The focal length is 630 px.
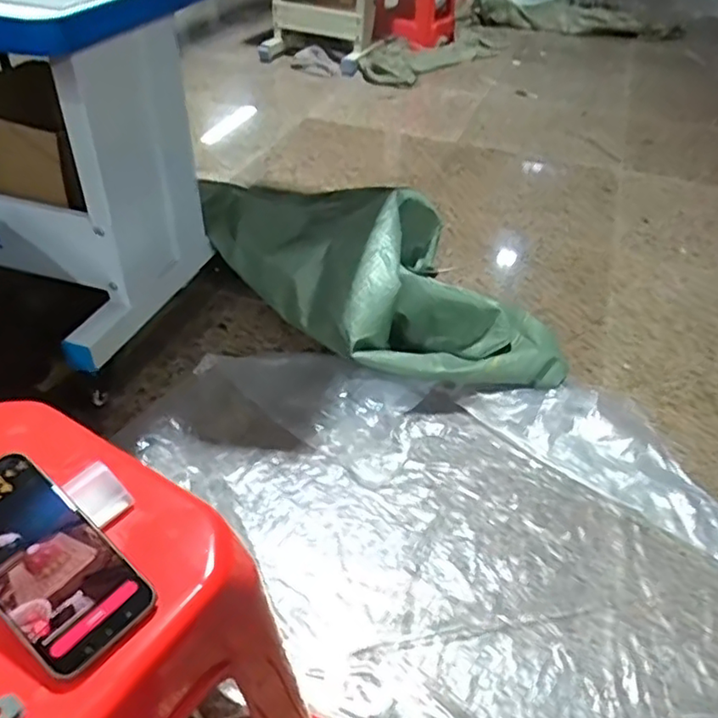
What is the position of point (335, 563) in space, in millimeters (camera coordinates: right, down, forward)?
(-38, 333, 1025)

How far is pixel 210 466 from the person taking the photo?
3.790 feet

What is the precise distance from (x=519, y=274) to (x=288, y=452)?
0.901 metres

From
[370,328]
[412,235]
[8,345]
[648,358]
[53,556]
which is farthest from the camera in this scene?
[412,235]

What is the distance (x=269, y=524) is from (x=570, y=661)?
0.516 meters

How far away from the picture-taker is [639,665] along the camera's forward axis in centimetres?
92.5

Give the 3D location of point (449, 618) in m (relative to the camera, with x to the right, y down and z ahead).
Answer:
(0.138, 0.395, 0.960)

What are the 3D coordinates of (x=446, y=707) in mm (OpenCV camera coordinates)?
(120, 477, 863)

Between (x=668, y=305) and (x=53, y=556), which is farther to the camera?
(x=668, y=305)

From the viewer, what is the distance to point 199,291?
1.579 metres

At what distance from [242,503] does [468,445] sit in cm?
44.9

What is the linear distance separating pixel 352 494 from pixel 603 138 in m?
2.072

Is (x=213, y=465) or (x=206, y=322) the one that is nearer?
(x=213, y=465)

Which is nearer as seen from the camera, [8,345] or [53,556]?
[53,556]

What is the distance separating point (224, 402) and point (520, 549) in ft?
2.063

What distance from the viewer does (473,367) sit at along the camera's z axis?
1.329 m

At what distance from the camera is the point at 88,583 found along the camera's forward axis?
0.422 metres

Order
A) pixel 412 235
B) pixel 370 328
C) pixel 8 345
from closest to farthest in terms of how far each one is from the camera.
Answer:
pixel 8 345
pixel 370 328
pixel 412 235

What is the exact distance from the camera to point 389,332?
4.479 ft

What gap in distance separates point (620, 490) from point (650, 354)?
0.458 m

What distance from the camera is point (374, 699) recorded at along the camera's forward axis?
2.830 ft

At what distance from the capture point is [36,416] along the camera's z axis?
562 mm

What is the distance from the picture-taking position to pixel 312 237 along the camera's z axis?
4.611 feet
